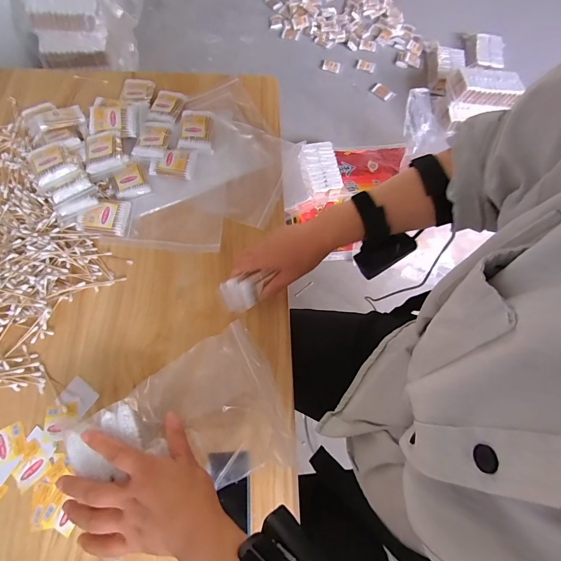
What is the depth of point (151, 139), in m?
0.534
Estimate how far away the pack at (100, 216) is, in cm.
49.0
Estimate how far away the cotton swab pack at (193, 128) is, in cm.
55.6
